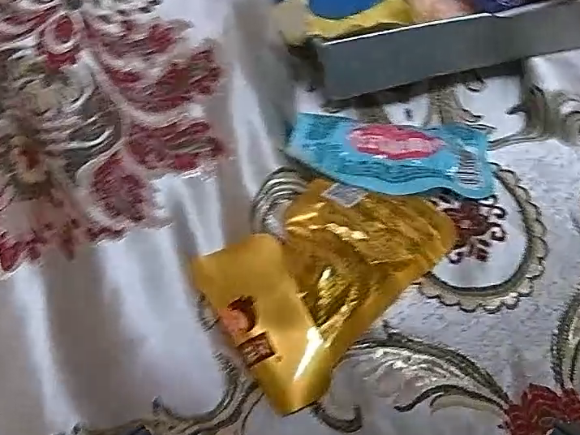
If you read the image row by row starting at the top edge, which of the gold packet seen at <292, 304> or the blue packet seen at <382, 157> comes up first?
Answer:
The blue packet
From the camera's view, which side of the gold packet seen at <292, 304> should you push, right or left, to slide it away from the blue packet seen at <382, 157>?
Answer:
Right
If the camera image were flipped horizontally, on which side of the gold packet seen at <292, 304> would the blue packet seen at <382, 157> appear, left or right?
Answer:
Left
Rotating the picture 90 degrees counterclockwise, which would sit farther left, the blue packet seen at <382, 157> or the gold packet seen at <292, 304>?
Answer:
The blue packet
